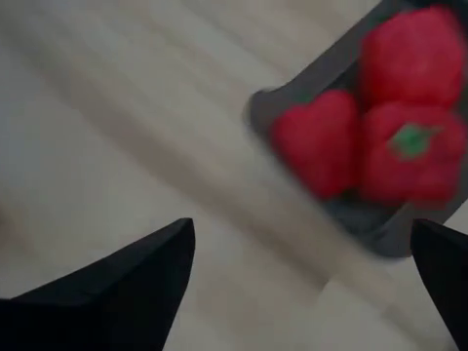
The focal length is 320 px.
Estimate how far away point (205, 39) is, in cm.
29.8
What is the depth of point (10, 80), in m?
0.302
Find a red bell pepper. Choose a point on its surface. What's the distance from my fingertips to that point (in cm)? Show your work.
Where the fingertips would meet: pixel (307, 232), depth ≈ 10.9 cm
Red bell pepper: pixel (413, 50), depth ≈ 20.8 cm
Ahead = object depth - fingertip depth = 20.8 - 10.9 = 9.9 cm
Right of the fingertips ≈ 8.0 cm
Down from the fingertips ≈ -10.3 cm
Distance = √(ahead² + right² + down²) = √(9.9² + 8.0² + (-10.3)²) = 16.4 cm
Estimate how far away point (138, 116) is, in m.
0.289
